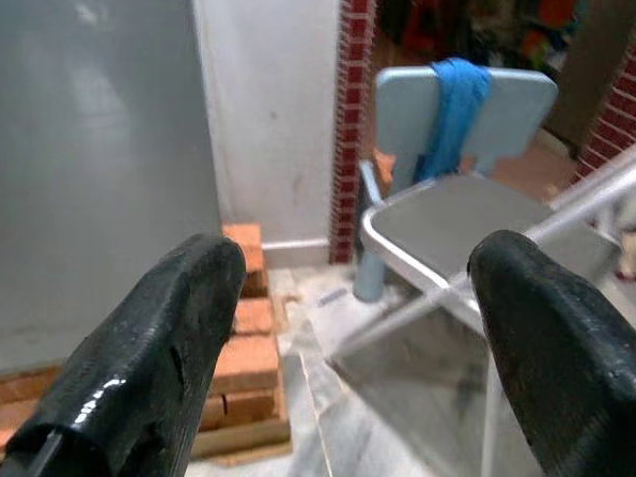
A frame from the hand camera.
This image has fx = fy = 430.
Looking at this photo, what's the depth of the point at (210,297)?
(a) 3.2 in
(b) 2.1 in
Answer: a
How far does the camera sit from the point at (500,190)?
(a) 34.9 in
(b) 9.0 in
(c) 17.8 in
(d) 68.7 in
Answer: a
Quick one: depth of the point at (213,3)?
(a) 33.6 in
(b) 16.5 in
(c) 4.0 in
(d) 8.1 in
Answer: a
what depth is the point at (508,200) at
(a) 17.4 in
(b) 33.8 in
(c) 128.4 in
(d) 65.9 in
Answer: b
Distance from camera to the point at (474,98): does it exceed 21 in?
(a) Yes
(b) No
Answer: a
Compute the depth of the point at (623,89) in camera coordinates.
(a) 170.1 in
(b) 49.1 in
(c) 91.4 in
Answer: b
Depth to the point at (345,4), please.
(a) 7.0 in
(b) 20.3 in
(c) 11.9 in
(d) 34.6 in
Answer: d
